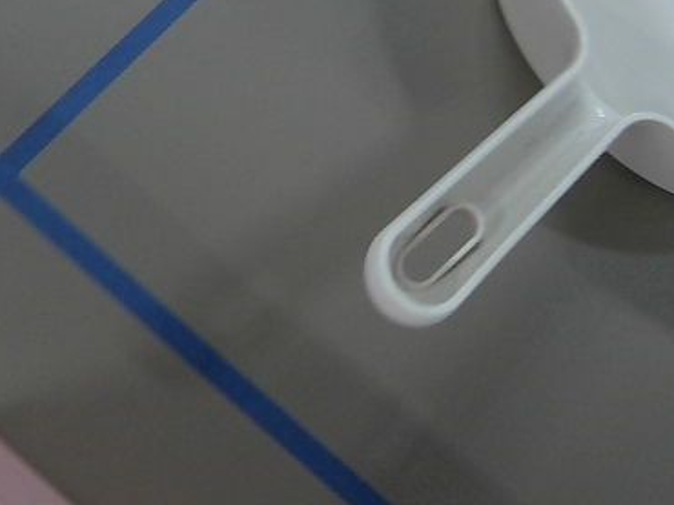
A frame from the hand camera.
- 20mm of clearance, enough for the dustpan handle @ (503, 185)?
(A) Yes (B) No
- B
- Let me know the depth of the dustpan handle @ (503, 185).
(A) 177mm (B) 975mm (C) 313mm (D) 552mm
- C
